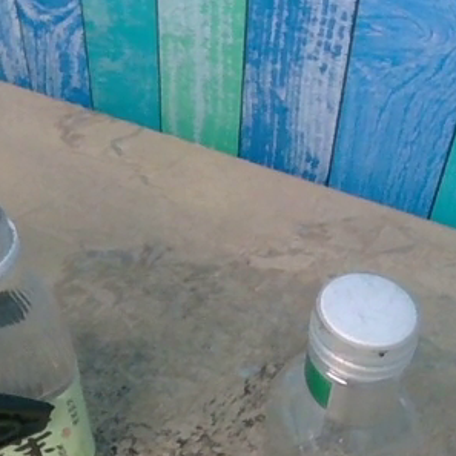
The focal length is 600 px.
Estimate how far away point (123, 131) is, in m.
0.628
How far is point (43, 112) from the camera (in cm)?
66.1
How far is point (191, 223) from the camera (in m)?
0.515
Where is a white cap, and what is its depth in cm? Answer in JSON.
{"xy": [366, 317], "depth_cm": 22.5}
